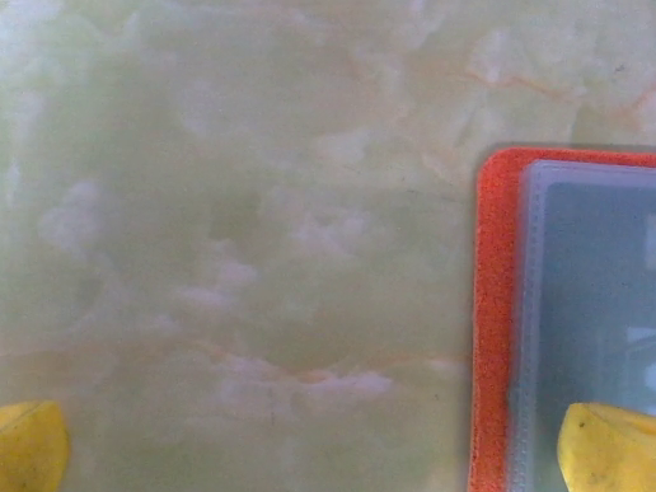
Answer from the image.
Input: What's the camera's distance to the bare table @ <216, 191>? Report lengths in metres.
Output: 0.099 metres
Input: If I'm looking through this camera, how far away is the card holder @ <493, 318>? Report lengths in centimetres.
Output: 10.5 centimetres
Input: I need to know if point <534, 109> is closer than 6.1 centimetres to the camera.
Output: no
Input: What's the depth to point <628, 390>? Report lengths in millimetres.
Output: 105 millimetres
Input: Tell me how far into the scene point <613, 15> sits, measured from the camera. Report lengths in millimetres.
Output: 113 millimetres
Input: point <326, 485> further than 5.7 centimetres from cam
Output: yes
